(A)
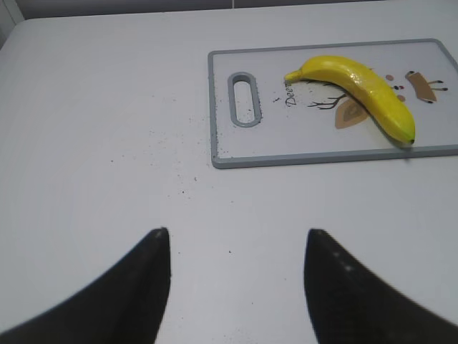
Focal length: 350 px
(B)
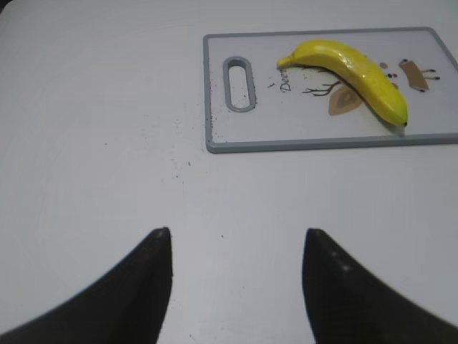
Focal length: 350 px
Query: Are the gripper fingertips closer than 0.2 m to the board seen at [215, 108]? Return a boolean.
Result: false
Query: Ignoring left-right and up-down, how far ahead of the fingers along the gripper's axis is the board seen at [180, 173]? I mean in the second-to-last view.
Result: 0.287 m
